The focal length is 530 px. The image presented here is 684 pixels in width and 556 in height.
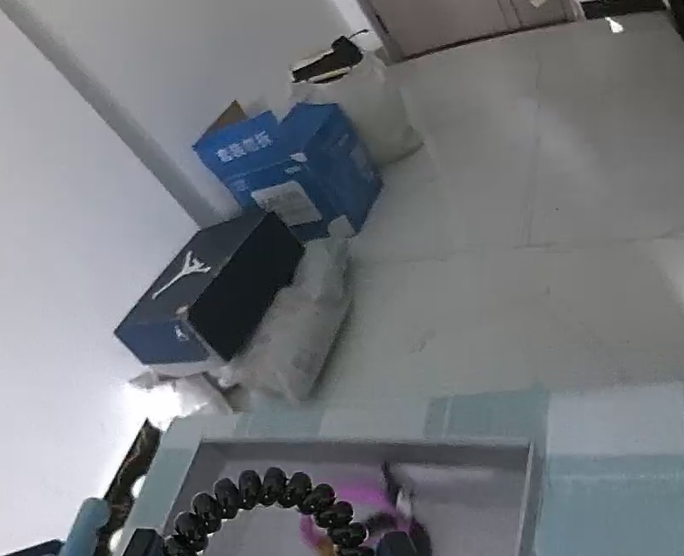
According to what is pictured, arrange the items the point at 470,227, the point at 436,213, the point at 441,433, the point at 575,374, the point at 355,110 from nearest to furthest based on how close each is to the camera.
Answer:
the point at 441,433 → the point at 575,374 → the point at 470,227 → the point at 436,213 → the point at 355,110

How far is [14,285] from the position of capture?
0.86m

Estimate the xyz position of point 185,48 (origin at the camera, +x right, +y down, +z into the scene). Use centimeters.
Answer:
(-40.2, -66.5, 133.1)

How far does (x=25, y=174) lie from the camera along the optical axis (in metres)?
0.90

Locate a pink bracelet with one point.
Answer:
[313, 531]

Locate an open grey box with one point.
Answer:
(515, 539)

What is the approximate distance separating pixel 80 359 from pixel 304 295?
0.47 metres

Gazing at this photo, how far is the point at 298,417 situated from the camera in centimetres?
33.3

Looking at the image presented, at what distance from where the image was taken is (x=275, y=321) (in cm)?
97.5

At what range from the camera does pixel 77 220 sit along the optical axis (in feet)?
3.24

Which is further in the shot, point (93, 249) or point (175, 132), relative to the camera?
point (175, 132)

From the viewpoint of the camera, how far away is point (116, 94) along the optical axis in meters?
1.13

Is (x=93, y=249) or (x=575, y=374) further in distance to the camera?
(x=93, y=249)

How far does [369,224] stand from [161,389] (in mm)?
643

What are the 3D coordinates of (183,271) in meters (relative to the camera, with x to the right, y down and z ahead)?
(-0.325, -0.021, 1.057)

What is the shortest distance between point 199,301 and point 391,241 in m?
0.50

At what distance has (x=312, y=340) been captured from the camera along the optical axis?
961 mm

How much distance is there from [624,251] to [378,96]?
2.502 feet

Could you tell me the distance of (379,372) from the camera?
3.068 feet
